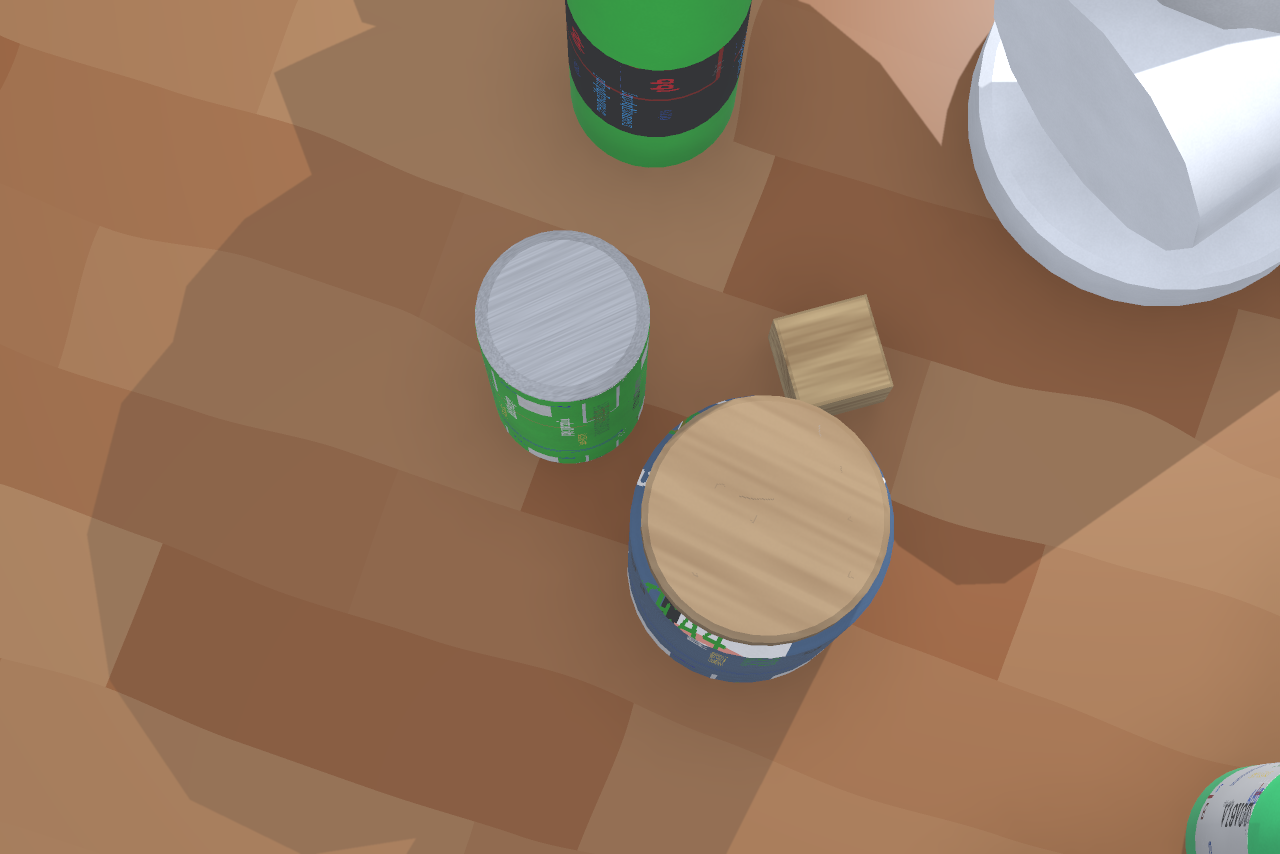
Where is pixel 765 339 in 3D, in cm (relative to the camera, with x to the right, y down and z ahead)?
(4.5, -3.1, 88.3)

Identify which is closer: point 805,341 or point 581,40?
point 581,40

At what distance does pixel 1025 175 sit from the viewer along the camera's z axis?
2.815 ft

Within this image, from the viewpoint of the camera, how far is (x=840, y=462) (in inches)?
28.72

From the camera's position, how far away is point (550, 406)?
75.7 centimetres

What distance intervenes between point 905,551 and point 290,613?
0.709ft

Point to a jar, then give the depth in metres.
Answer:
(757, 537), 0.726 metres

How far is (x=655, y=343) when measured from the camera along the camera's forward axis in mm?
883

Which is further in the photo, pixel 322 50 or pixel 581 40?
pixel 322 50

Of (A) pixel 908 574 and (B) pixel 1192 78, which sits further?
(A) pixel 908 574

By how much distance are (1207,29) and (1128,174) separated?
0.07 m

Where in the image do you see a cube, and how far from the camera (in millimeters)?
(831, 356), 848 millimeters

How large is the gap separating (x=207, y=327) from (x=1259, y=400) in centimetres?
37.4

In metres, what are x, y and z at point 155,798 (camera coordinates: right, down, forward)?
(-0.167, 0.128, 0.855)

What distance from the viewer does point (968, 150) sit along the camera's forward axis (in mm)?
895

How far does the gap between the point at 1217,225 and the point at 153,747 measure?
39.8 cm

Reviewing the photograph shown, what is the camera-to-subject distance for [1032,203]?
0.86 m

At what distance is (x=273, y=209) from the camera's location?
2.917 feet

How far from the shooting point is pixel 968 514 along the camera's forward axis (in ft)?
2.87
